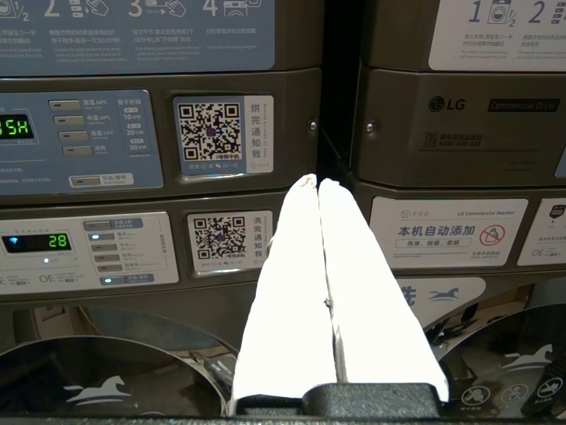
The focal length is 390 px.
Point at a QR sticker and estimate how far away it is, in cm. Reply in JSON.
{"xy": [209, 120], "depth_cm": 39.8}
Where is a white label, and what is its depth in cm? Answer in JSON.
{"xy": [443, 234], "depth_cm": 49.2}
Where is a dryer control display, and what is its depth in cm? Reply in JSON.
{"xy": [10, 257], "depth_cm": 45.5}
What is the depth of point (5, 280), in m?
0.473
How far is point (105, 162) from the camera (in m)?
0.400
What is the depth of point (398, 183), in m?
0.453
